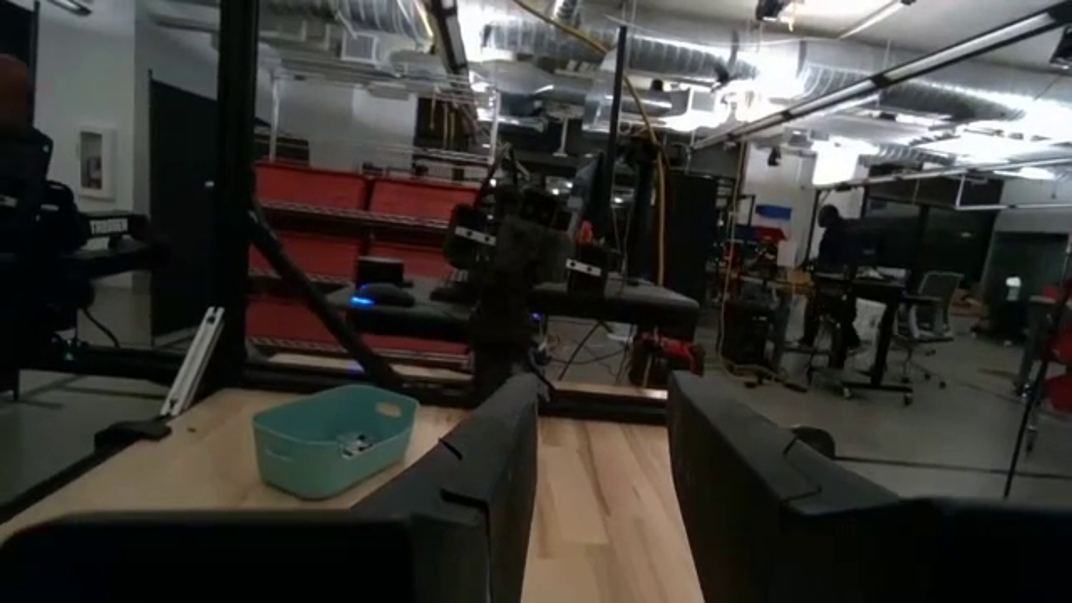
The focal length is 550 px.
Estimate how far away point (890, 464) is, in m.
2.913
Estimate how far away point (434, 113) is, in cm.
471.6
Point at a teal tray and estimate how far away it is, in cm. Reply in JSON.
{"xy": [314, 463], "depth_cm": 46.6}
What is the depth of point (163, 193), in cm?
293.4
